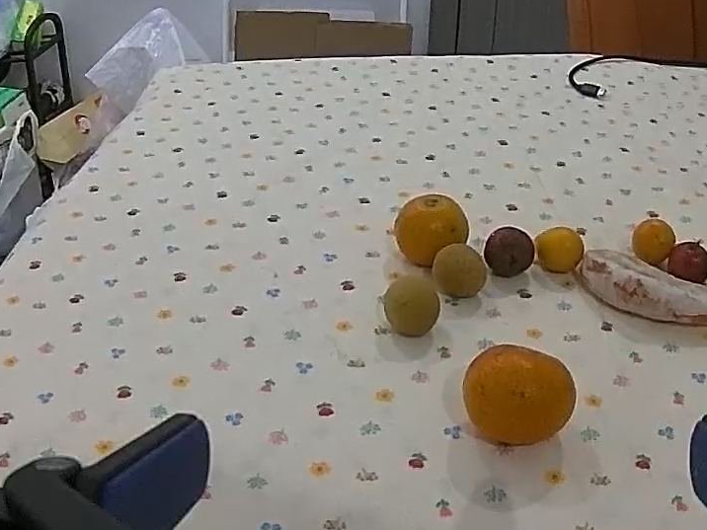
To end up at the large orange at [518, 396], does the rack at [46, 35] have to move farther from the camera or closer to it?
closer

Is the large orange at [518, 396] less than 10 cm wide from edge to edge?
yes

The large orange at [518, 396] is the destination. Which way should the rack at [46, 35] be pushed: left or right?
right

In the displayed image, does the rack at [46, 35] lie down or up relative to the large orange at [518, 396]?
up

